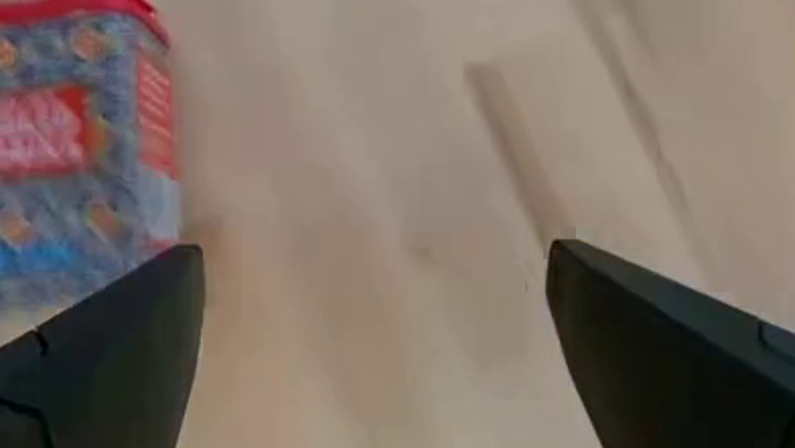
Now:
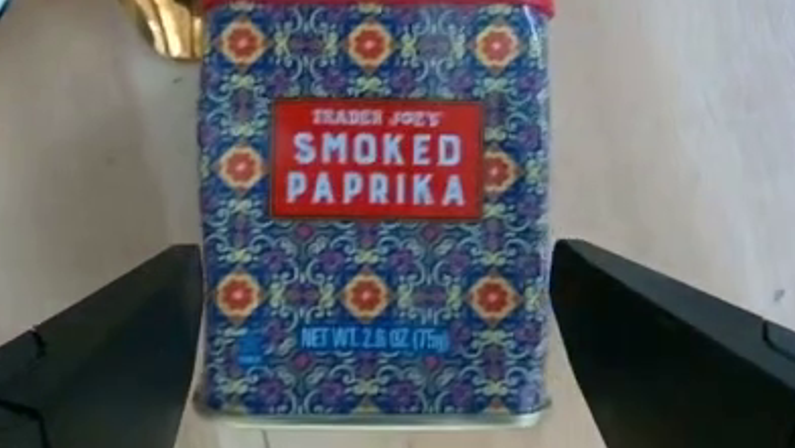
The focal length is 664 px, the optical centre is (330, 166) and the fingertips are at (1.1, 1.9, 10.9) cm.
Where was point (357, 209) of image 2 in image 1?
[4, 167]
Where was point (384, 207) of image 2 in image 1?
[21, 163]
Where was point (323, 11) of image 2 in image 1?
out of view
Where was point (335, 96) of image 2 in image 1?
out of view
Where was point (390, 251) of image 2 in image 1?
[28, 194]
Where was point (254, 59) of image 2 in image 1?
out of view
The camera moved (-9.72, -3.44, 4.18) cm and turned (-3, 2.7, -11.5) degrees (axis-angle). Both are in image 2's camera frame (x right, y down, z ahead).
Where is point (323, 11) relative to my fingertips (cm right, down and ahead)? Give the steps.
Match in image 1: out of view, so can't triangulate
Depth by eye ≈ 11.3 cm
Right of the camera = (x - centre x) × depth / focal length = (323 - 330) × 11.3 / 664 = -0.1 cm
Down from the camera = (y - centre y) × depth / focal length = (11 - 166) × 11.3 / 664 = -2.6 cm
Offset = (right, down, depth) - fingertips = (-0.1, -2.6, 11.3) - (1.1, 1.9, 10.9) = (-1.2, -4.5, 0.4) cm
Would closing now pinch that exact spot? no
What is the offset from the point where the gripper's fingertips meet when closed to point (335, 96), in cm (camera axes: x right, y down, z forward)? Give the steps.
Match in image 1: out of view, so can't triangulate
Depth by eye ≈ 11.2 cm
Right of the camera = (x - centre x) × depth / focal length = (335 - 330) × 11.2 / 664 = 0.1 cm
Down from the camera = (y - centre y) × depth / focal length = (96 - 166) × 11.2 / 664 = -1.2 cm
Offset = (right, down, depth) - fingertips = (0.1, -1.2, 11.2) - (1.1, 1.9, 10.9) = (-1.0, -3.1, 0.3) cm
Would closing now pinch that exact spot? no
